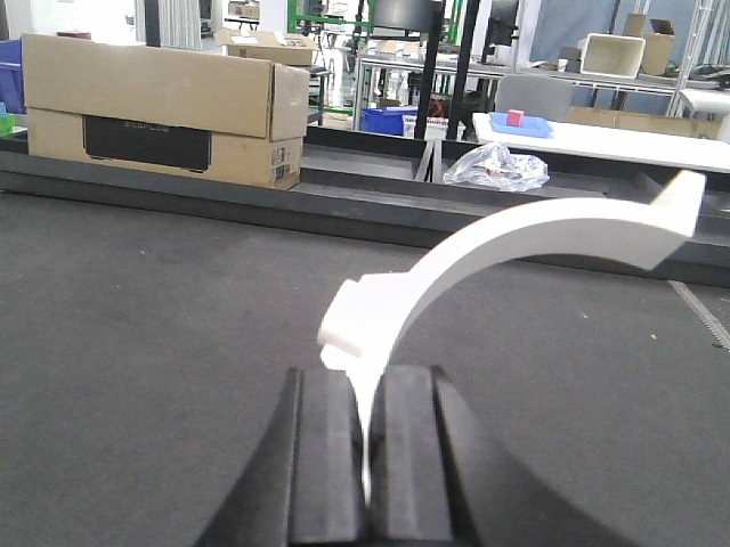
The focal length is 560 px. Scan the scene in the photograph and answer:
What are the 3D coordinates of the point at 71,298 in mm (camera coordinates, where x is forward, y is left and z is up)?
(771, 393, -59)

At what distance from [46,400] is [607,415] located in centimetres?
60.2

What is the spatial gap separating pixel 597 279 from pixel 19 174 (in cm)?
106.5

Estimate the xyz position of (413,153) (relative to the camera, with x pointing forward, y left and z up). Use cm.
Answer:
(187.5, -16.9, 33.8)

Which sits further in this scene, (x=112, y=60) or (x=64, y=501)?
(x=112, y=60)

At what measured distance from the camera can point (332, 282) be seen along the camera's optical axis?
870mm

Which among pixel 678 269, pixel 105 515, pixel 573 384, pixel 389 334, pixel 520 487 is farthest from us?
pixel 678 269

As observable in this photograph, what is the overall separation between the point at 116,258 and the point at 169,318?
0.209 meters

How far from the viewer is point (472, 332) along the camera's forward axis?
775mm

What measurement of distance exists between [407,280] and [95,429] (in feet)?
1.693

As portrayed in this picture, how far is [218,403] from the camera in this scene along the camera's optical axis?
0.605 metres

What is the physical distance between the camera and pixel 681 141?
7.558 feet

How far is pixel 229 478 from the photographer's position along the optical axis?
51.6cm

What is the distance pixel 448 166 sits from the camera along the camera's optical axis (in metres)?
1.809

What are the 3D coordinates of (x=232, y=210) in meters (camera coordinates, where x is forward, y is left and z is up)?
(1.048, 0.241, 0.083)

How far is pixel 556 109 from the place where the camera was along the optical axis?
3030mm

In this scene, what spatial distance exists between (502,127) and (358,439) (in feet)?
7.358

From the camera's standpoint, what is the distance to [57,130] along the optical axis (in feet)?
3.474

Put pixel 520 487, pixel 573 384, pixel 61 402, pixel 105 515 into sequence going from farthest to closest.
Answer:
1. pixel 573 384
2. pixel 61 402
3. pixel 105 515
4. pixel 520 487

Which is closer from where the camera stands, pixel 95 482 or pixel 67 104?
pixel 95 482

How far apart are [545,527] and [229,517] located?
0.040m

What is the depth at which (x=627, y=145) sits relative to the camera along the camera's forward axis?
2157mm

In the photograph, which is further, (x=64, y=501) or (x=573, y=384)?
(x=573, y=384)
